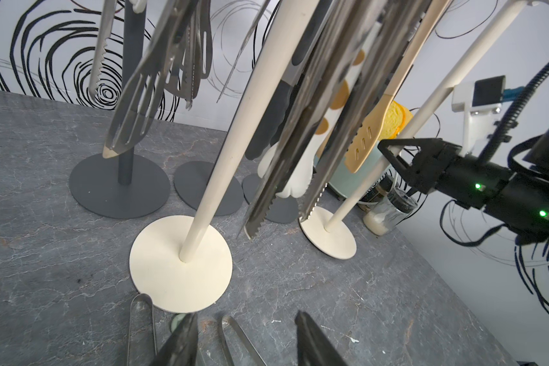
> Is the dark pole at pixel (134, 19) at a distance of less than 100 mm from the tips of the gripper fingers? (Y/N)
N
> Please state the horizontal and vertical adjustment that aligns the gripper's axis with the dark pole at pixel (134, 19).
left: 108 mm, up: 137 mm
